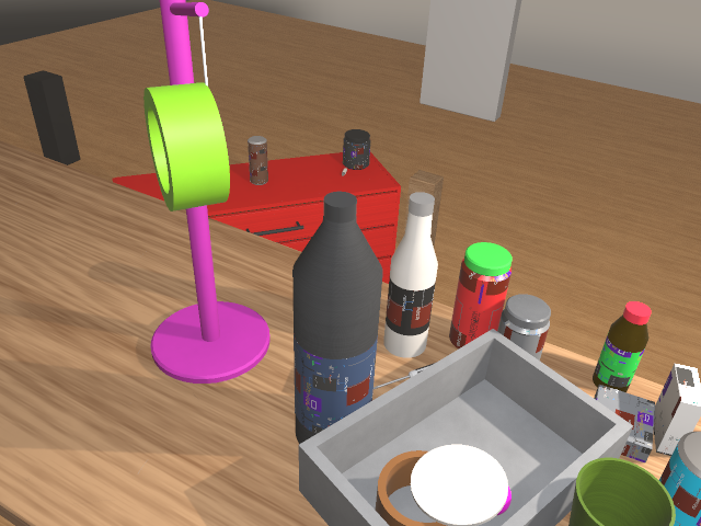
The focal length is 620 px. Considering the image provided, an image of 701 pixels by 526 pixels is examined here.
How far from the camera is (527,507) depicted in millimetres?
579

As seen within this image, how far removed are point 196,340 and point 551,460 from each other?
0.473 metres

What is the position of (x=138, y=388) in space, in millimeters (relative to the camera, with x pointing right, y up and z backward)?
(-263, -156, -788)

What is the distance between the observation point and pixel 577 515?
22.27 inches

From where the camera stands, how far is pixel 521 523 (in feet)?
1.857

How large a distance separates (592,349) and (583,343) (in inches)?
1.44

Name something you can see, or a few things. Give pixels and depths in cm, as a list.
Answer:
- bottle [334, 319]: 59.1 cm

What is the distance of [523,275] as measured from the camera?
2.554 m

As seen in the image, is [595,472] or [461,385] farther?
[461,385]

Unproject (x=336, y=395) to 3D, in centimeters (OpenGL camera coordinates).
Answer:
(-1.4, -13.7, -64.8)

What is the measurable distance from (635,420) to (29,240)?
0.949 m

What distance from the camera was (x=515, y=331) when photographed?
77.3 centimetres

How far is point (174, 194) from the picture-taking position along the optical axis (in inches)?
20.90

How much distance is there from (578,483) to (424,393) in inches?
8.14

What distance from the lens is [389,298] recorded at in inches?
32.21

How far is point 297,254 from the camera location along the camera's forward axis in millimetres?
1044

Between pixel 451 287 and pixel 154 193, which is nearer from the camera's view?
pixel 154 193

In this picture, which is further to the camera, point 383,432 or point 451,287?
point 451,287
